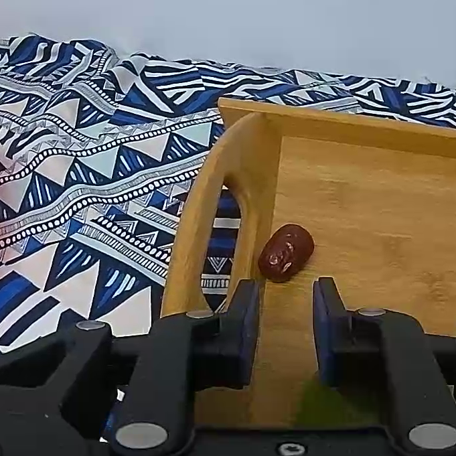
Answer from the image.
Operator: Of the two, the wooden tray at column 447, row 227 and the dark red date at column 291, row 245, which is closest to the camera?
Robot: The dark red date.
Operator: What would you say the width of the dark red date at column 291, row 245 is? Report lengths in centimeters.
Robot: 1.9 centimeters.
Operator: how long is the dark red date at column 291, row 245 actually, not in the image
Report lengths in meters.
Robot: 0.028 meters.
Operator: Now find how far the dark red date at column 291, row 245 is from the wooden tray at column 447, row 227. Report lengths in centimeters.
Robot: 9.7 centimeters.
